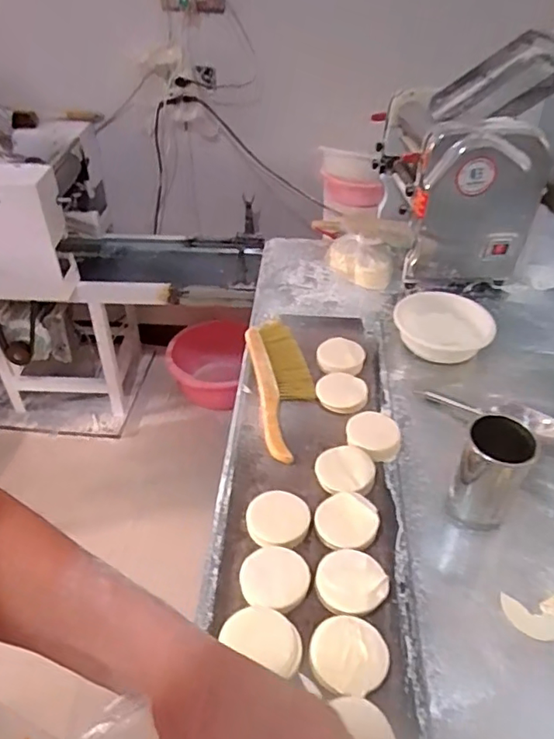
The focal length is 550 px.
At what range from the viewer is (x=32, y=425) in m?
2.07

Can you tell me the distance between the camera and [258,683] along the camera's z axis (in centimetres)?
29.3

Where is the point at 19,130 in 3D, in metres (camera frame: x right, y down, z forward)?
(-0.761, -0.708, 1.632)

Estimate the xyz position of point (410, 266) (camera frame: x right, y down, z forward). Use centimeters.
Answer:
(30.9, -23.8, 127.4)

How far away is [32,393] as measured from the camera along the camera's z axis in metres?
2.07

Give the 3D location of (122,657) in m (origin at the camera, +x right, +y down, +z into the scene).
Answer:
(-0.088, 0.164, 0.313)

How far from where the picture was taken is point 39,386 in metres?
2.00

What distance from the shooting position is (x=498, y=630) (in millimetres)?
704

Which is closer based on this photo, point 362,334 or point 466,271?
point 362,334

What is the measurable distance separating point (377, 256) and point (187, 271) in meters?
0.86

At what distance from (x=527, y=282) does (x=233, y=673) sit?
124.5cm

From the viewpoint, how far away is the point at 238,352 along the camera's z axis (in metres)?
2.26

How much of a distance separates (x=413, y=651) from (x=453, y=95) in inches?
46.73

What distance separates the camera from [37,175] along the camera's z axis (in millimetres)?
1427

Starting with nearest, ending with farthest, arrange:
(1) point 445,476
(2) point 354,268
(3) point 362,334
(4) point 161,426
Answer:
(1) point 445,476
(3) point 362,334
(2) point 354,268
(4) point 161,426

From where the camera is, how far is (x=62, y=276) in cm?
156.8

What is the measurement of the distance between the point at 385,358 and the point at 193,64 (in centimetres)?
101.5

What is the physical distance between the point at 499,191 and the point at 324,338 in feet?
1.60

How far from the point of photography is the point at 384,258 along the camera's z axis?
4.187ft

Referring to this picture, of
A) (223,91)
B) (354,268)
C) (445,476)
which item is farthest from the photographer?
(223,91)

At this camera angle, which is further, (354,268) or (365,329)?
(354,268)

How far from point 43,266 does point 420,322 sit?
40.94 inches

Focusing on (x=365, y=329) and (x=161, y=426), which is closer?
(x=365, y=329)
